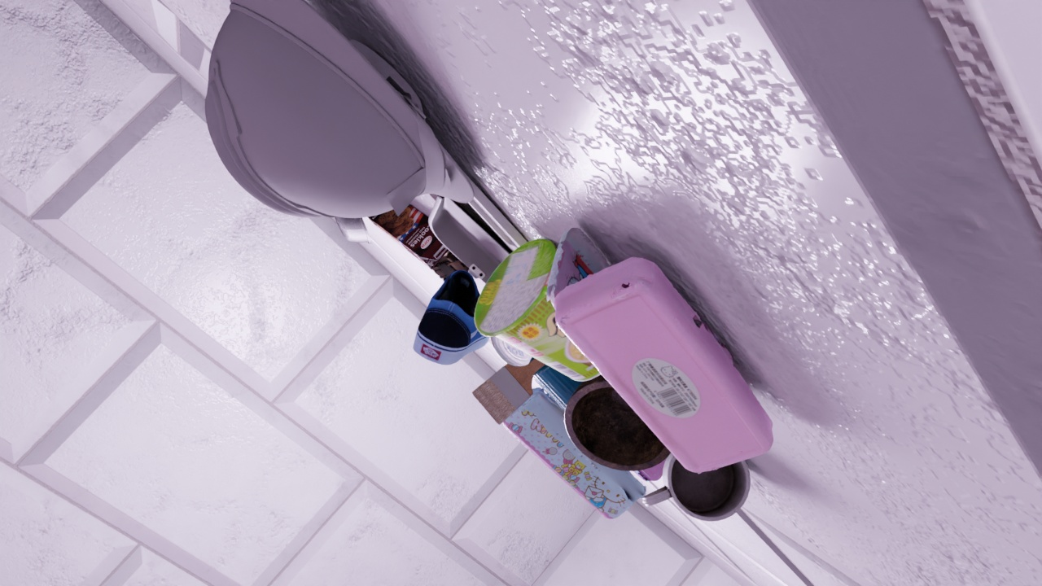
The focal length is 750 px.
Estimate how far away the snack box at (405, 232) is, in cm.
105.4
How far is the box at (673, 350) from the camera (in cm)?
54.1
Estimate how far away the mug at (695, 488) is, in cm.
79.9
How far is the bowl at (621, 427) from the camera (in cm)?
82.1
